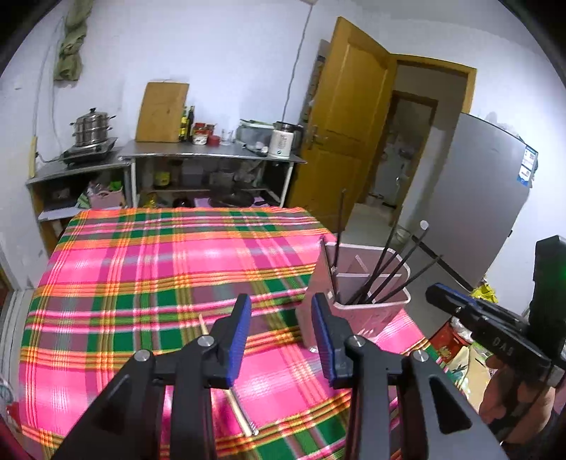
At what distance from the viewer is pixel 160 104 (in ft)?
3.529

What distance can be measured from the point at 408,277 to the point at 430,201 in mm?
903

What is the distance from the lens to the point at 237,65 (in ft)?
3.852

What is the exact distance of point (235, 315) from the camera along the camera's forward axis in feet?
0.323

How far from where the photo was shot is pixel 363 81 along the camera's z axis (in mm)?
1292

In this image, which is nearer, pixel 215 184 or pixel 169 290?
pixel 169 290

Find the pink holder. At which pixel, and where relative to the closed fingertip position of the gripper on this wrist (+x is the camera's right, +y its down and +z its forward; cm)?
(357,311), offset (10.3, 5.5, 13.3)

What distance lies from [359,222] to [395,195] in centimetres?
164.5

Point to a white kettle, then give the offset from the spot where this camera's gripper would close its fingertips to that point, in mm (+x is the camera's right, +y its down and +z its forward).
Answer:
(283, 140), offset (25, -677, 1125)

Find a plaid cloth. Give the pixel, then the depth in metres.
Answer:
[149, 269], 0.355 metres

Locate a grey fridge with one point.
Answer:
[471, 198]

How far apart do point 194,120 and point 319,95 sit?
0.901m

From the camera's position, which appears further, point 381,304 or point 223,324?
point 381,304

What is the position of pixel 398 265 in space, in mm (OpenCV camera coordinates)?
(188, 36, 307)

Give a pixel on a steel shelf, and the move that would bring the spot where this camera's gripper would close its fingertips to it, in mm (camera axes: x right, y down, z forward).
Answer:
(212,152), offset (-384, -557, 1009)

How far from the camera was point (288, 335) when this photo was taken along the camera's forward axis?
325 millimetres

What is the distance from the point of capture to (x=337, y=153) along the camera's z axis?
5.303 ft

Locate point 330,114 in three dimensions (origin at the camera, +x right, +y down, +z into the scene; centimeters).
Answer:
(37.6, -95.3, 137.6)

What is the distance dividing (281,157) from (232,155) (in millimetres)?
312

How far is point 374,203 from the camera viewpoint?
3.433 meters

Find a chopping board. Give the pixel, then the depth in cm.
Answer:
[161, 111], 110.5 cm

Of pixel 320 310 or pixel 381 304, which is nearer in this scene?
pixel 320 310

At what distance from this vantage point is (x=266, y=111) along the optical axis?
149.8 cm
